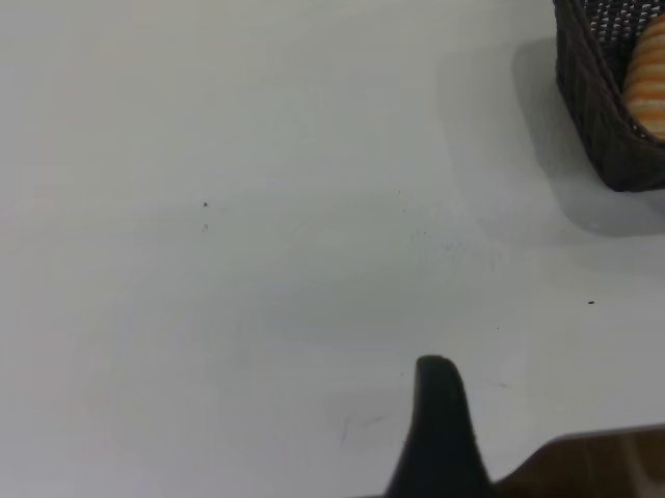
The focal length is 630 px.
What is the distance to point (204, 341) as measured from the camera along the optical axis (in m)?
0.456

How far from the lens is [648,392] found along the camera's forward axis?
1.413 feet

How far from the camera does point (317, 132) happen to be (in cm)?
53.9

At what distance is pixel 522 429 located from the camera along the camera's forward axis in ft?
1.383

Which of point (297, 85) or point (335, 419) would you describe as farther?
point (297, 85)

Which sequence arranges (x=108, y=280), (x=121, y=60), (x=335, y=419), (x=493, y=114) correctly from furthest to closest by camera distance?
1. (x=121, y=60)
2. (x=493, y=114)
3. (x=108, y=280)
4. (x=335, y=419)

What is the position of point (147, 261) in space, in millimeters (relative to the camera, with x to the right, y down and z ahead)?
(-147, 4, 487)

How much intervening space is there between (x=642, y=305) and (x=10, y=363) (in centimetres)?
45.0

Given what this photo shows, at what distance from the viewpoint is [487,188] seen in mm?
508

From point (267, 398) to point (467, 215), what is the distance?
8.15 inches

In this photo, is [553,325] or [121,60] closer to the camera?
[553,325]

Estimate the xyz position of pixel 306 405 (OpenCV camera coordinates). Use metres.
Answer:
(-0.023, 0.101, 0.433)

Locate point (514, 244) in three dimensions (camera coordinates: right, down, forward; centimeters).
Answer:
(13.3, -0.9, 48.5)

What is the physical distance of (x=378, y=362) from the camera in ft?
1.461

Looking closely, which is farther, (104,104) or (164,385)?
(104,104)

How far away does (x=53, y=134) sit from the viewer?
0.545 meters

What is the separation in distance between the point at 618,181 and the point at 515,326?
140mm

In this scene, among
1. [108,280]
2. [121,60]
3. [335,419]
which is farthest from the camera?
[121,60]

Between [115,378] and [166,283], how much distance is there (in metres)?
0.077

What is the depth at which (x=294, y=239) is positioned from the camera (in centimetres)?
49.2

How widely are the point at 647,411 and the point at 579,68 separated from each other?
0.812 ft

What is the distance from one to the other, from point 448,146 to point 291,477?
0.288 m

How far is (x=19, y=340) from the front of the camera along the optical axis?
0.461 m
